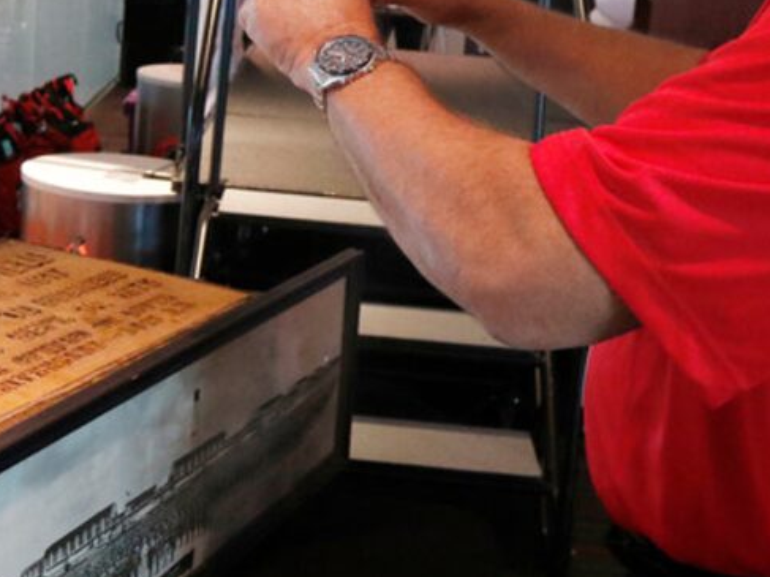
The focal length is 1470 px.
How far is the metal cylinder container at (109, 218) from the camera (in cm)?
267.8
